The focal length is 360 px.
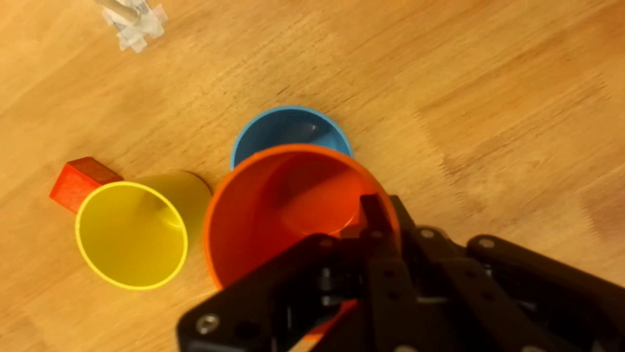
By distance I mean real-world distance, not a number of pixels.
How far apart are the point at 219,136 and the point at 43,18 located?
0.172m

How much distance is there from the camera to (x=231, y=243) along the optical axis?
155 millimetres

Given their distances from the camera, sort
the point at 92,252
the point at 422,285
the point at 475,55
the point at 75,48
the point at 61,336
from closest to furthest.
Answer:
the point at 422,285 → the point at 92,252 → the point at 475,55 → the point at 75,48 → the point at 61,336

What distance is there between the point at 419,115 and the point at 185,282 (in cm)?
26.2

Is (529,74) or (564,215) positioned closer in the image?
(529,74)

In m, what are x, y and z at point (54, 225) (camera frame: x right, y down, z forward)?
(-0.245, 0.045, 0.339)

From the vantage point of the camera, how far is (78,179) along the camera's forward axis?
0.294 meters

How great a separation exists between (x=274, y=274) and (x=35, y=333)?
40.6 centimetres

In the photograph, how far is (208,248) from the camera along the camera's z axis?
0.138m

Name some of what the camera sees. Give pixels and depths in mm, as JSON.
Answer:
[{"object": "wooden table", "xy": [489, 112], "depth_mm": 284}]

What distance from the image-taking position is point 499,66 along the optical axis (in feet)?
0.904

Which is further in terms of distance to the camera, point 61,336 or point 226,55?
point 61,336

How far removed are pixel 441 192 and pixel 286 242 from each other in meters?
0.161

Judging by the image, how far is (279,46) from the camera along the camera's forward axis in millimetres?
285

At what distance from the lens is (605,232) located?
300 mm

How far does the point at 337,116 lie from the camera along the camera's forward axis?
294mm

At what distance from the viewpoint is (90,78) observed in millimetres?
303

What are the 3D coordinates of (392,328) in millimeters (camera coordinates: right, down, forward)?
(17, 32, 75)
